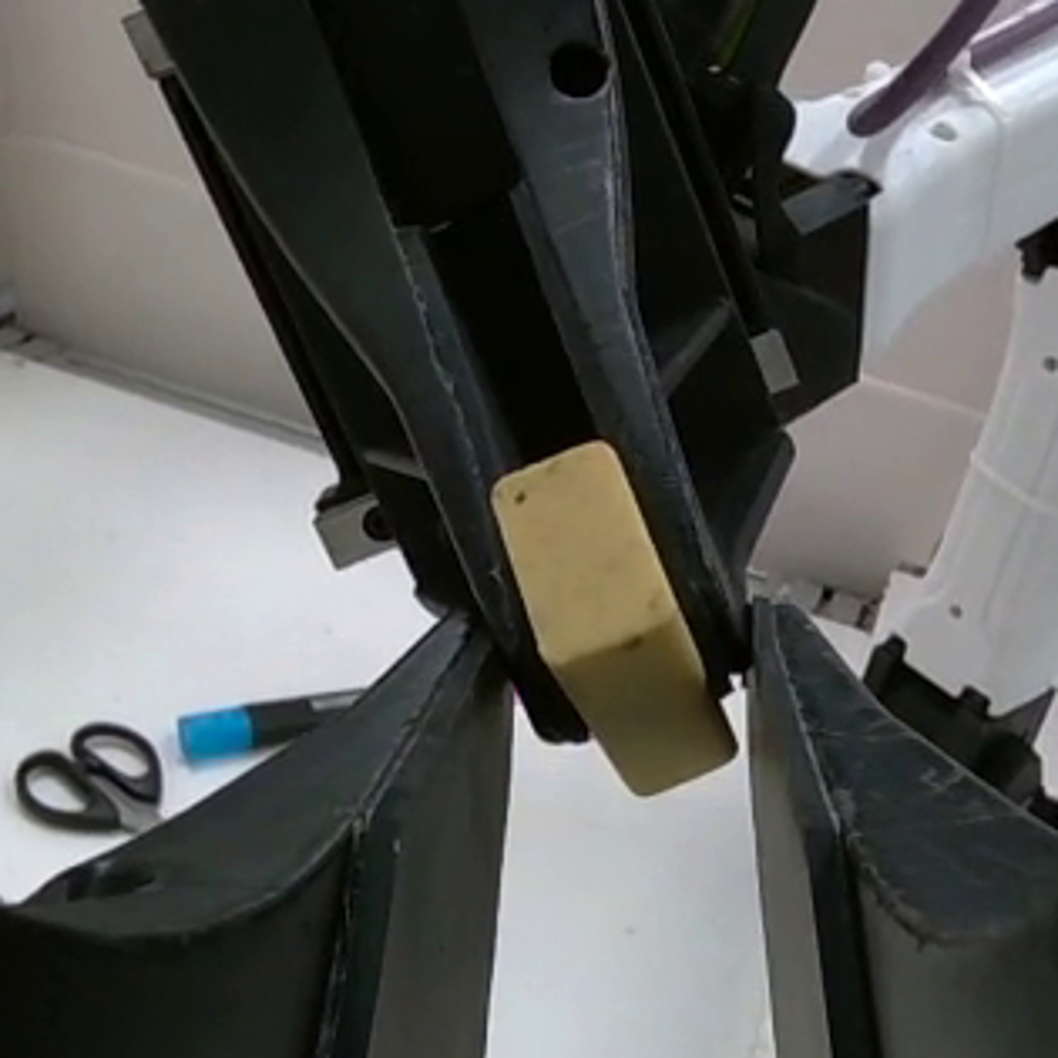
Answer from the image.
real length of the tan eraser?
Options: 0.022 meters | 0.036 meters
0.036 meters

distance from camera to the black-handled scissors?
Options: 1.149 meters | 0.629 meters
0.629 meters

How much is the width of the black-handled scissors?
Options: 0.067 meters | 0.123 meters | 0.417 meters | 0.227 meters
0.067 meters

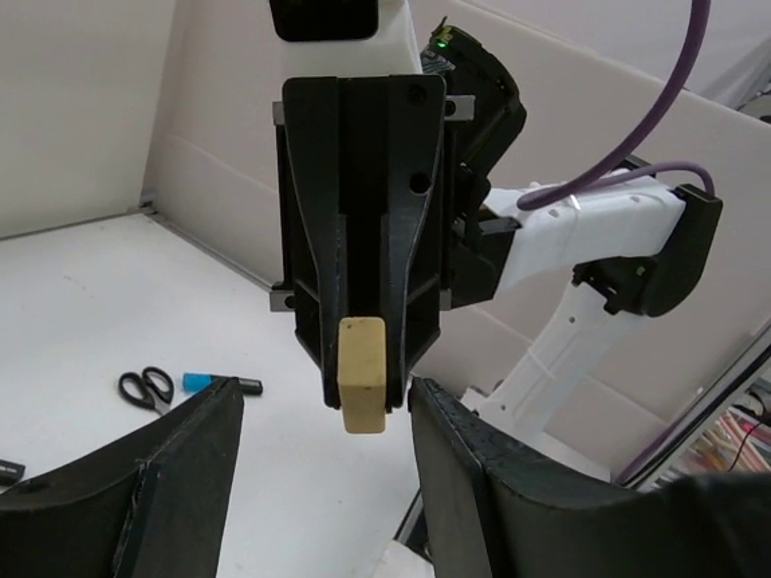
distance from camera to the tan eraser?
Options: 0.140 meters | 0.067 meters | 0.097 meters
0.140 meters

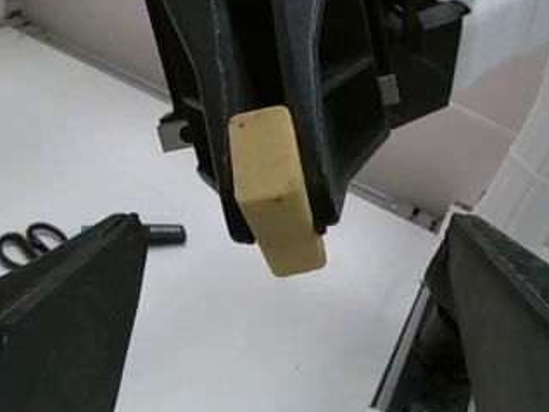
distance from camera to the tan eraser?
Options: 0.314 meters | 0.128 meters | 0.200 meters
0.128 meters

